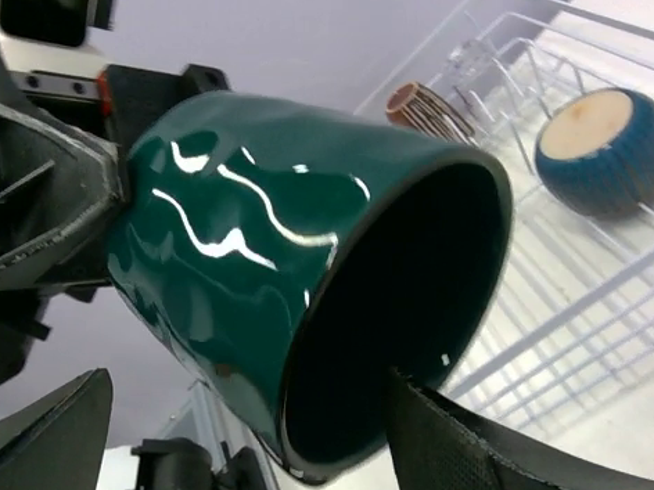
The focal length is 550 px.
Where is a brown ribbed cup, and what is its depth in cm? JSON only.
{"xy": [413, 107], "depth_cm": 55.2}
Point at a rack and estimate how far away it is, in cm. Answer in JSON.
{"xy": [521, 54], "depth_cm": 62.9}
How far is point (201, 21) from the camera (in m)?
0.584
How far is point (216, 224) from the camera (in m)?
0.129
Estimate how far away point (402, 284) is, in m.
0.175
